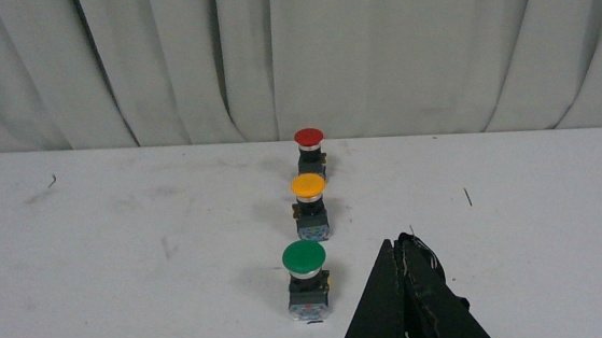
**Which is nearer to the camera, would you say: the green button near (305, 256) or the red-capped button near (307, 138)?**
The green button, I think.

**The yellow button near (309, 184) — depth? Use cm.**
46.9 centimetres or so.

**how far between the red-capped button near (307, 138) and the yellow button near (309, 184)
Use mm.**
Looks like 105 millimetres.

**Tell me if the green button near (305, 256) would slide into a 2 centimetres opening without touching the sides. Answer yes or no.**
no

